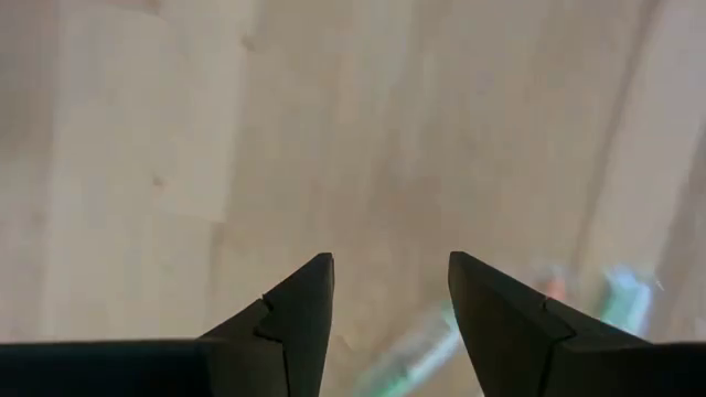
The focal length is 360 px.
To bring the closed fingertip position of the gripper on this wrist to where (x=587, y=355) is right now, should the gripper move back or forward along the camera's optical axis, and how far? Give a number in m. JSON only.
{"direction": "back", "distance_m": 0.059}

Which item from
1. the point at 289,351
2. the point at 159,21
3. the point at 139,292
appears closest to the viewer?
the point at 289,351

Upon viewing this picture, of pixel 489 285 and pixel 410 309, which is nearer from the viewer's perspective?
pixel 489 285

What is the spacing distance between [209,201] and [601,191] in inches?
8.12

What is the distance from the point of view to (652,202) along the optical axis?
0.614 ft

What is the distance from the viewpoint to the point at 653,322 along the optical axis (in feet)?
0.651

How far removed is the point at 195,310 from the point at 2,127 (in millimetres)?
135

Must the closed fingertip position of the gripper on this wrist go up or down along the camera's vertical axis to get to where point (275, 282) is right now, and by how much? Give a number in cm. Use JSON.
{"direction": "down", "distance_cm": 2.5}

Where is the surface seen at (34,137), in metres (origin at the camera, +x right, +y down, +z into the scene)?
(-0.165, -0.033, 0.181)

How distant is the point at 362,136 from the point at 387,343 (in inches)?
4.54

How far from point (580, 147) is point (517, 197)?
0.041m

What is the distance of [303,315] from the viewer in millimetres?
71

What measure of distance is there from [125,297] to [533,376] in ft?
0.682

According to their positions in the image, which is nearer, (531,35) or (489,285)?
(489,285)

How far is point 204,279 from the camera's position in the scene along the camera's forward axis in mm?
194

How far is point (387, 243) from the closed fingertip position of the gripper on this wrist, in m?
0.082

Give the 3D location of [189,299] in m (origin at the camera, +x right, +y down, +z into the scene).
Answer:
(-0.092, 0.054, 0.196)

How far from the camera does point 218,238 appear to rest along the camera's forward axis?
19.0 cm

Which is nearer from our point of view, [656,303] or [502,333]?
[502,333]

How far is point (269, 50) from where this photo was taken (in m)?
0.174

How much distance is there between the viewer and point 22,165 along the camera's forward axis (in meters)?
0.183

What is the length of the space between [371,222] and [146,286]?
0.128 metres

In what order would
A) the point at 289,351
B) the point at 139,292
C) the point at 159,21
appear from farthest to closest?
the point at 139,292
the point at 159,21
the point at 289,351

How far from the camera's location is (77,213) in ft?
0.616

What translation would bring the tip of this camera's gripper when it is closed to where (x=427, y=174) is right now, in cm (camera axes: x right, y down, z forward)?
(2.7, -3.3, 7.5)

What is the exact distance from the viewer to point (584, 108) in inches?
7.04

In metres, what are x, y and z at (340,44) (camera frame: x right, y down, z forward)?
(-0.008, -0.077, 0.174)
